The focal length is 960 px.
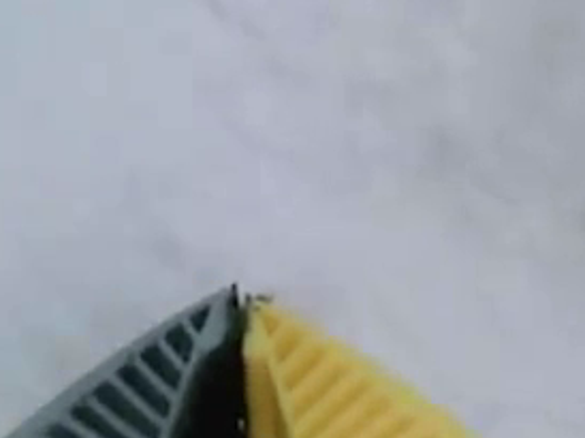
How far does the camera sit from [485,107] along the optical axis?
196mm

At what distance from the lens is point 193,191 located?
0.228 m

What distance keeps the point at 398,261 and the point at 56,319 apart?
92mm

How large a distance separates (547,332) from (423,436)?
10.0 cm

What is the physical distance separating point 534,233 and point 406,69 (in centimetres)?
4.4

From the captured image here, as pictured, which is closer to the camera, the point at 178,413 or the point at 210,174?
the point at 178,413

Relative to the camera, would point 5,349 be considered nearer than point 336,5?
No

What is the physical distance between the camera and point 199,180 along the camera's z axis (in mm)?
227

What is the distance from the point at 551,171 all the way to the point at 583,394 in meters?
0.042

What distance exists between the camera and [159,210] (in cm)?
23.2

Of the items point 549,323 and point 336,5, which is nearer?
point 549,323

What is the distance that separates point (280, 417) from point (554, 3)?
4.68 inches

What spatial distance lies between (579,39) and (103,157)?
0.387 feet

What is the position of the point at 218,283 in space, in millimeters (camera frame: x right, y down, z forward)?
(-17, 15, 223)

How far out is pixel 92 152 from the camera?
0.242m

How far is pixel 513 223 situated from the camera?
193 millimetres

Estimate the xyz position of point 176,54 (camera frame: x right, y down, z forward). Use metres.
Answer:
(-0.028, -0.040, 0.232)

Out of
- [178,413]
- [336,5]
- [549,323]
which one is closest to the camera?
[178,413]

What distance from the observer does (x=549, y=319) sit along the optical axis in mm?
189

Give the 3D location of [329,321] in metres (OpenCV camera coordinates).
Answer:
(0.008, 0.022, 0.210)

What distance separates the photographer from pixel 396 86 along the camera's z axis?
206 millimetres

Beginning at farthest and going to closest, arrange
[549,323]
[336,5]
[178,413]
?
1. [336,5]
2. [549,323]
3. [178,413]

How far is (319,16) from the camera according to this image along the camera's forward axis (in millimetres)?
215
